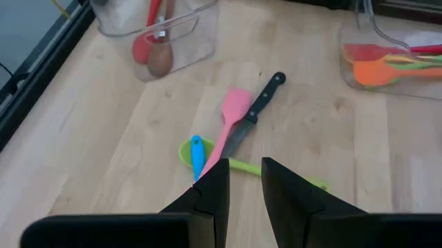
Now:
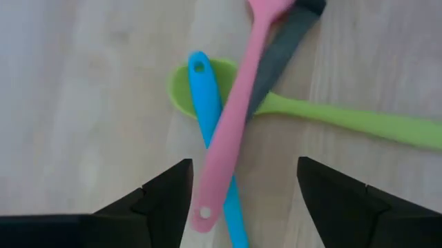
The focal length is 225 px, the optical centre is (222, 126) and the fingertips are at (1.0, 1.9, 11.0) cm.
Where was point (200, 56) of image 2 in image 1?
[197, 137]
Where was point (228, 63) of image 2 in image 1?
[210, 142]
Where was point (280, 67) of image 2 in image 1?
[235, 146]
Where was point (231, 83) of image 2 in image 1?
[211, 151]
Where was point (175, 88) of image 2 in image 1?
[182, 151]
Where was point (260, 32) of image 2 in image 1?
[227, 128]
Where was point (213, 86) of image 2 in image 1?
[202, 152]
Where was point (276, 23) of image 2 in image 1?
[235, 125]
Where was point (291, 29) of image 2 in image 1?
[241, 129]
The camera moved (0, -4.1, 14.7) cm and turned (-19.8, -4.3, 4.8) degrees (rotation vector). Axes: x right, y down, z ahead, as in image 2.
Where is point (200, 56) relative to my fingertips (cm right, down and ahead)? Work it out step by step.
Same point in image 1: (197, 137)
Lens distortion: small
With the camera's turn undone = (197, 137) rotated by (19.8, 4.3, -4.8) degrees = (211, 59)
Parallax in x = 211 - 200 = 11 px
Pixels from centre = 211 - 222 = -11 px
Depth = (focal length * move right - pixels from centre * move ahead) / parallax = (225 * 0 - (-11) * 14.7) / 11 = (0 - (-161.7)) / 11 = 161.7 / 11 = 14.7 cm
Right of the camera = (x - centre x) * depth / focal length = (200 - 222) * 14.7 / 225 = -1.4 cm
Down from the camera = (y - centre y) * depth / focal length = (56 - 126) * 14.7 / 225 = -4.6 cm
Offset = (right, down, depth) - fingertips = (-1.4, -4.6, 14.7) - (1.0, 1.9, 11.0) = (-2.4, -6.5, 3.7) cm
Would the fingertips close on that exact spot? no
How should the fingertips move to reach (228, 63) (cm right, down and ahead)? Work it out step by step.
Same point in image 1: (210, 142)
Lens distortion: small
With the camera's turn undone = (210, 142) rotated by (19.8, 4.3, -4.8) degrees = (225, 63)
Parallax in x = 225 - 228 = -3 px, too small to triangulate
Depth: about 14.7 cm
Right of the camera = (x - centre x) * depth / focal length = (228 - 222) * 14.7 / 225 = 0.4 cm
Down from the camera = (y - centre y) * depth / focal length = (63 - 126) * 14.7 / 225 = -4.1 cm
Offset = (right, down, depth) - fingertips = (0.4, -4.1, 14.7) - (1.0, 1.9, 11.0) = (-0.6, -6.0, 3.7) cm
Would the fingertips close on that exact spot? no
